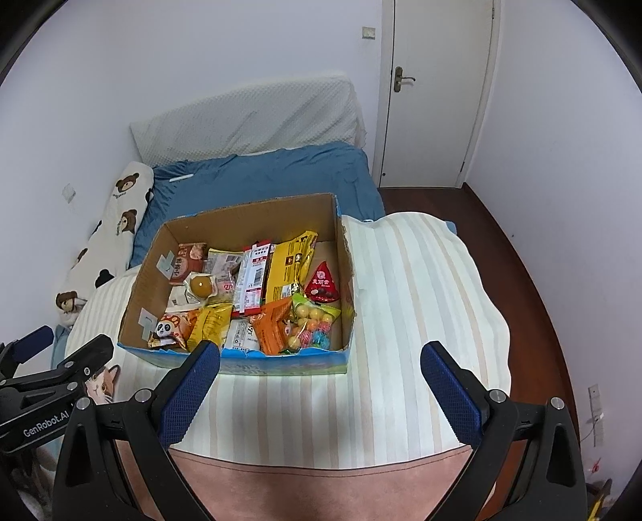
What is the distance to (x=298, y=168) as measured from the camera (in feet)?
4.149

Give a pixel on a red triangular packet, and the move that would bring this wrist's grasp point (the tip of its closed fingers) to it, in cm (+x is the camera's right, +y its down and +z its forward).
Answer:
(322,283), offset (0.3, -2.1, 24.4)

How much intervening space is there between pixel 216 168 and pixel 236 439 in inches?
56.61

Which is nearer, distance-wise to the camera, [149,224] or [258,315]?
[258,315]

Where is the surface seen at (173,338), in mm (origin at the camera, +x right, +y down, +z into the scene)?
(-227, 100, 326)

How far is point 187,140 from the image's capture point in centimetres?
128.0

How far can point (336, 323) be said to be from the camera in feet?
1.201

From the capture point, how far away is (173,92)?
3.349 feet

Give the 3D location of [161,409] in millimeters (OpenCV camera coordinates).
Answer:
(-52, 45, 60)

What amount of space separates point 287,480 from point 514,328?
1.538 meters

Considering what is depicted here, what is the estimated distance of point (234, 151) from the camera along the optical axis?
1.415 m

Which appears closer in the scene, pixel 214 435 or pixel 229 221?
pixel 214 435

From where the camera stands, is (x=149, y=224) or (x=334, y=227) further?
(x=149, y=224)

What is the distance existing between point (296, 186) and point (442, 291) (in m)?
0.967

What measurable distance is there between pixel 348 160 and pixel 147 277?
47.57 inches

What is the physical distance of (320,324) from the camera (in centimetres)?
33.1

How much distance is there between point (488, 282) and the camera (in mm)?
1356

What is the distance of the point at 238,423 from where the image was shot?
0.969 feet
